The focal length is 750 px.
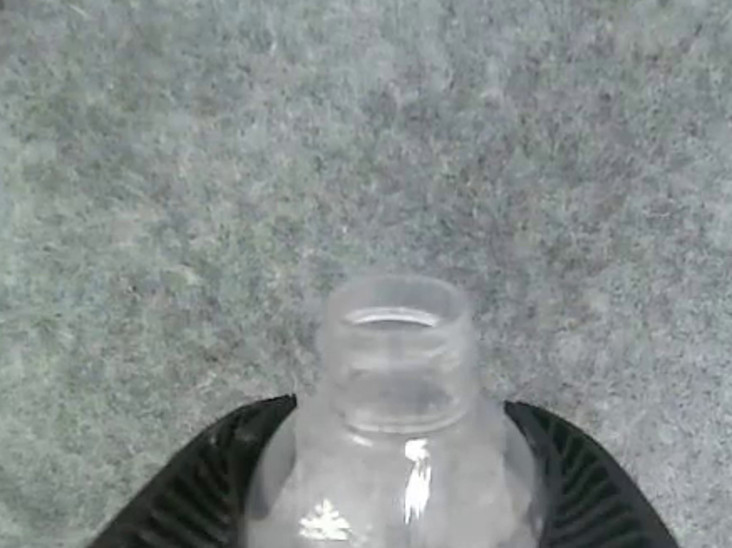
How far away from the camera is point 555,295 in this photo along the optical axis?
185 mm

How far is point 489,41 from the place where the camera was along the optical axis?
0.572 feet

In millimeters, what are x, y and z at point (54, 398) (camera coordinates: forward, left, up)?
(174, 70, -28)

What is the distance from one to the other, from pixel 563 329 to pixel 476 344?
0.91 inches

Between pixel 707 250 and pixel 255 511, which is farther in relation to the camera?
pixel 707 250

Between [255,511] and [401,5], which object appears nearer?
[255,511]

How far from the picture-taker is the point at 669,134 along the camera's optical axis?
0.183 metres

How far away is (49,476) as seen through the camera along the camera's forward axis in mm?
177

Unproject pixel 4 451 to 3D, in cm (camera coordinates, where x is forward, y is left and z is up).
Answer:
(17.5, 8.1, -4.0)

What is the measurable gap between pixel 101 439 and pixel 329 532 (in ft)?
0.271

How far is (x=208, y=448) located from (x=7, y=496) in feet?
0.288

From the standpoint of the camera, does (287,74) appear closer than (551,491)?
No

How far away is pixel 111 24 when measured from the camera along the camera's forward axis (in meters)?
0.165

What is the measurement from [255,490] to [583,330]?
10.4 centimetres

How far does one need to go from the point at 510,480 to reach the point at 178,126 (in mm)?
105

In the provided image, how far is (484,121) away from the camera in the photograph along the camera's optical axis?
177 millimetres

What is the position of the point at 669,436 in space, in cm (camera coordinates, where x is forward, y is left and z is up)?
(19.5, -8.1, -4.3)

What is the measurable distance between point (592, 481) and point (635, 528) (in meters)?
0.012

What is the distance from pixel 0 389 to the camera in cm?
17.3

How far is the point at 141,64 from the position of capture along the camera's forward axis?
0.166 m

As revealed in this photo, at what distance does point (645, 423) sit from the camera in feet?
0.636
